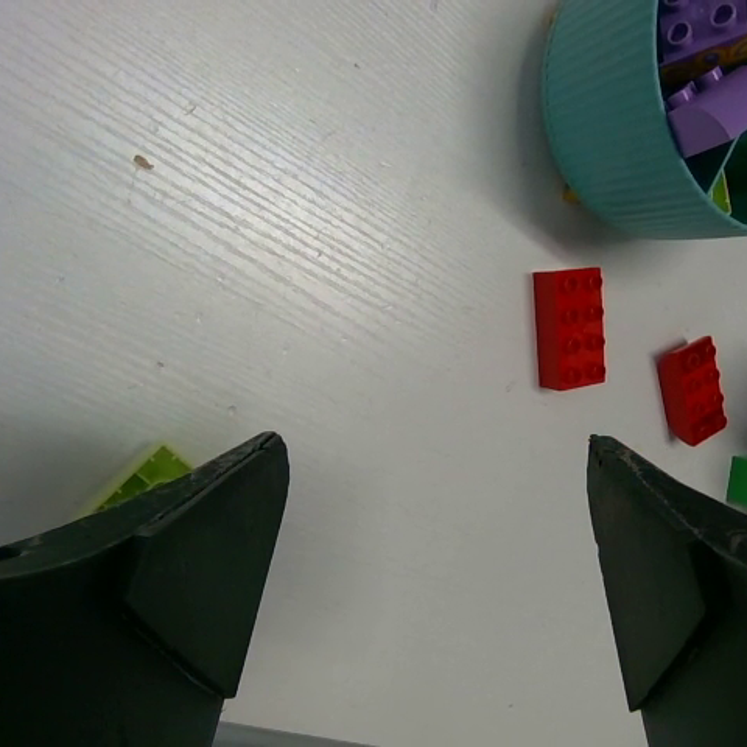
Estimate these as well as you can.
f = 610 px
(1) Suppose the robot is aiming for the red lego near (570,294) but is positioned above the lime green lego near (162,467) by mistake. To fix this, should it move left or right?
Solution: right
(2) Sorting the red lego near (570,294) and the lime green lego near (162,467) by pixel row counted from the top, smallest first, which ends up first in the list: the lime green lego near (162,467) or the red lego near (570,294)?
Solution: the red lego
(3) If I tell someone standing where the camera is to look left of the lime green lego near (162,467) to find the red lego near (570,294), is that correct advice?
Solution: no
